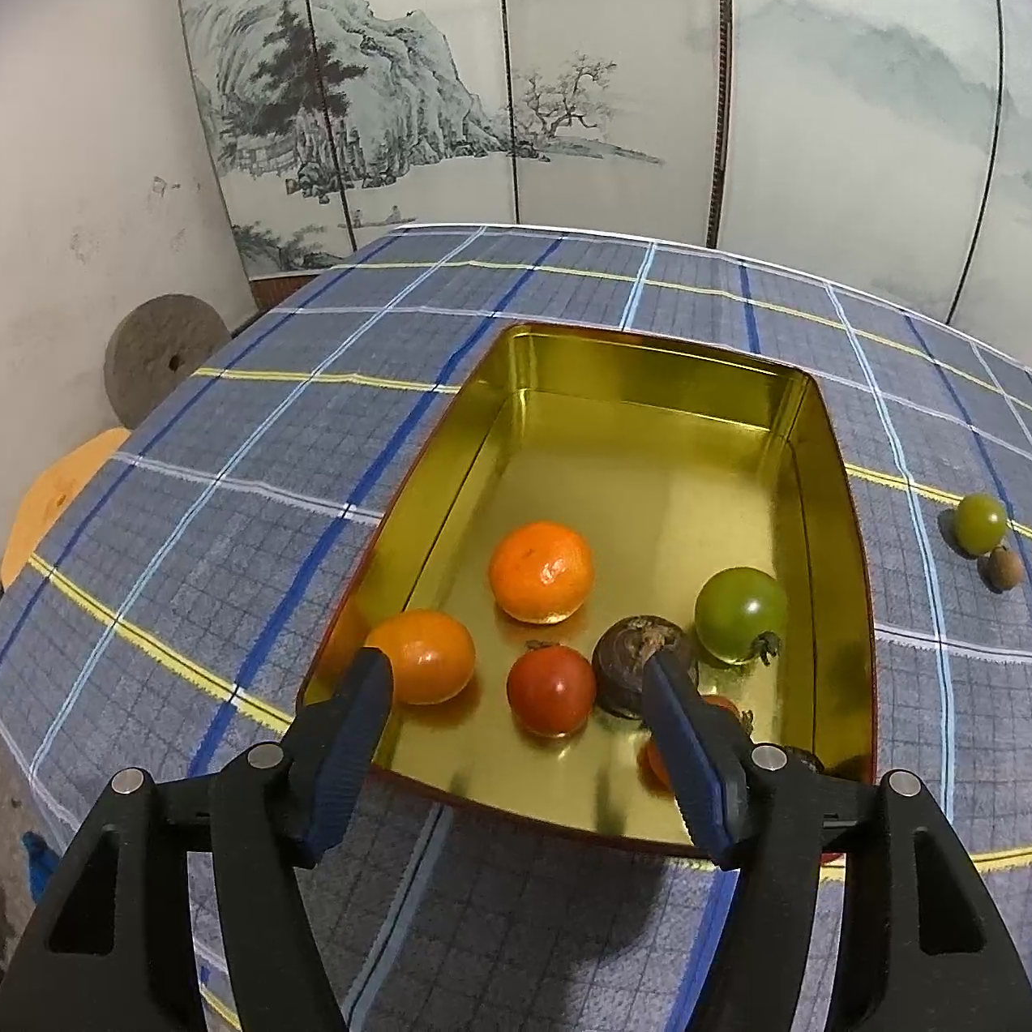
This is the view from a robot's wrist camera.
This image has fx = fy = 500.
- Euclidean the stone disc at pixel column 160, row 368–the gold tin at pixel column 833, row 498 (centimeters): 161.7
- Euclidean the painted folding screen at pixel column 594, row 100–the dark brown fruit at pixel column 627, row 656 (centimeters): 100.0
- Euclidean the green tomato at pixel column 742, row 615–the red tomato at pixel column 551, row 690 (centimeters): 7.3
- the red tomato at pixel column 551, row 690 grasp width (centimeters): 2.9
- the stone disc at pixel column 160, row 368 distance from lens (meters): 1.168
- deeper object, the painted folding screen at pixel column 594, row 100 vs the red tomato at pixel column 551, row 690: painted folding screen
